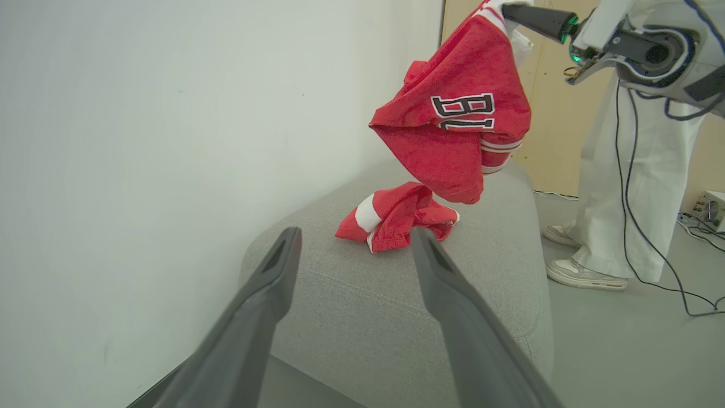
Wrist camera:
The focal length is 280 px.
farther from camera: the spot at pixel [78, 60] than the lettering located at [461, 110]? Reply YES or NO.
YES

